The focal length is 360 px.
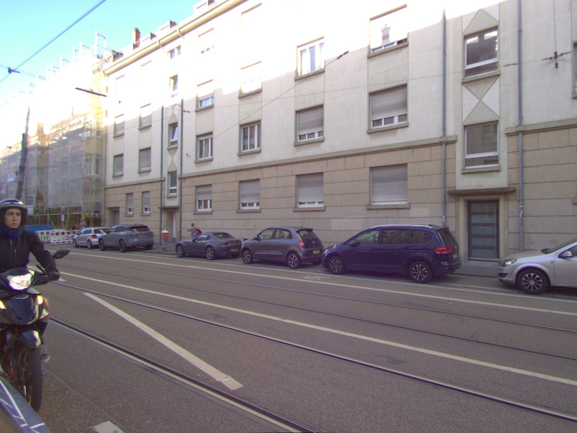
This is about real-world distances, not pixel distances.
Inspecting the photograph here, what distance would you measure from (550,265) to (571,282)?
536 millimetres

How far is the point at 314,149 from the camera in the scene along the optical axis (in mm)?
17510

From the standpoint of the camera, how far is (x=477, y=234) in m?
13.4

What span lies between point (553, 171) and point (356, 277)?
7.22 m

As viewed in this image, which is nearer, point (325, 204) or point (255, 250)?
point (255, 250)

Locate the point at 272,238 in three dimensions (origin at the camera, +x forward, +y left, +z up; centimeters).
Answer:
(1412, 61, -84)

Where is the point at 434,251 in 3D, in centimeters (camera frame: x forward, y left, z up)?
(1000, -409, -94)

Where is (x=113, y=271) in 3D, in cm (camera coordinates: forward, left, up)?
(1186, 573, -175)

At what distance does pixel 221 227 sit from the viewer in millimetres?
21643

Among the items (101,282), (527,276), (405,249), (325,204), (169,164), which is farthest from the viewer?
(169,164)

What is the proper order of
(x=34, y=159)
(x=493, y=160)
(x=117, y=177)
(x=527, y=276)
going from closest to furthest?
1. (x=527, y=276)
2. (x=493, y=160)
3. (x=117, y=177)
4. (x=34, y=159)

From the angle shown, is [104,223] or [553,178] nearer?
[553,178]

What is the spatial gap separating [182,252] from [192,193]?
22.0ft

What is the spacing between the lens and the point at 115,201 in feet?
99.2

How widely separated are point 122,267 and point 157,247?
39.5 feet

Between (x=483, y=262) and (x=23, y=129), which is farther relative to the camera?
(x=23, y=129)

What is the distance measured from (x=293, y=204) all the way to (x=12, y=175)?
133 ft

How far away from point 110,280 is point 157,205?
1708cm

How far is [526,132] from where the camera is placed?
39.3 feet

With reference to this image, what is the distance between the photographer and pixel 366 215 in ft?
51.4

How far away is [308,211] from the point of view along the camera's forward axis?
17.6 meters

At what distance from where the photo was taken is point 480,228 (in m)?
13.3

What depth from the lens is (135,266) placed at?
13.5 m
